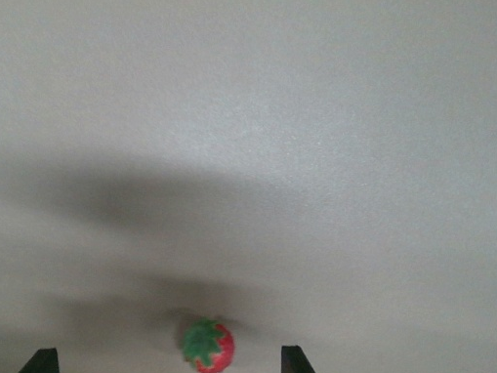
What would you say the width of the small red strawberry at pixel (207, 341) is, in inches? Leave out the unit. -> 1.2
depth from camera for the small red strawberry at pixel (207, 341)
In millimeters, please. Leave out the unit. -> 218
